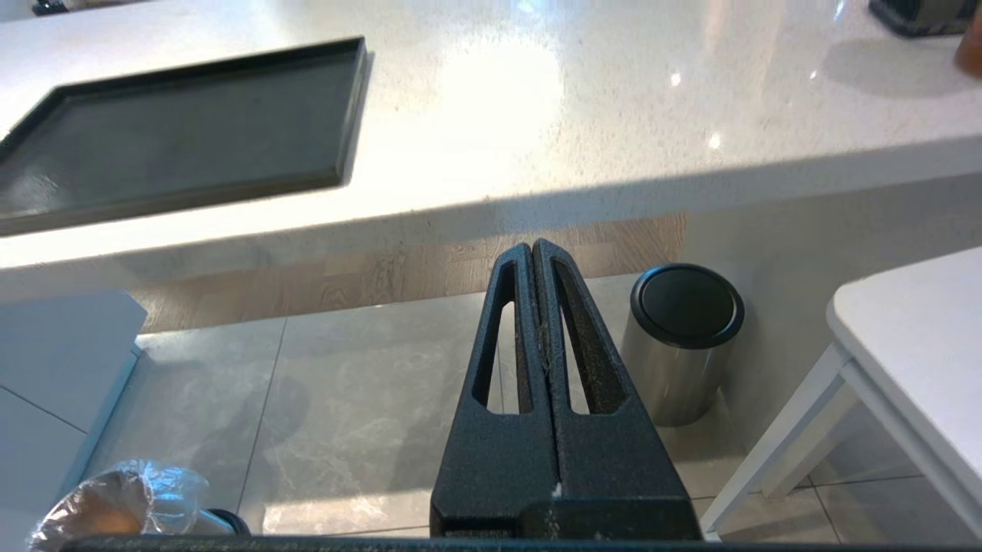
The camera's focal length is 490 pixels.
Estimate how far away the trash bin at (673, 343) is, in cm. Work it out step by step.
Physical size ≈ 18.5 cm
Edges: (627, 327), (725, 362)
Size in the image = √((725 - 627)² + (362 - 327)²) = 104 px
Depth = focal length × physical size / size in the image = 490 × 18.5 / 104 = 87.2 cm
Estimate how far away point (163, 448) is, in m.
1.153
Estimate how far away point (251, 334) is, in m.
1.350
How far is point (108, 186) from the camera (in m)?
0.414
